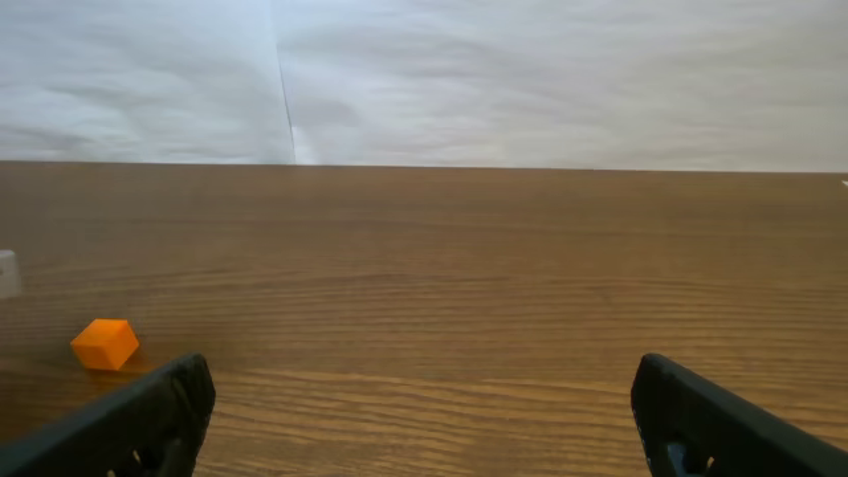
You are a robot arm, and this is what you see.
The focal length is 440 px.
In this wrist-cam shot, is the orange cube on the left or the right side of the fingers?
left
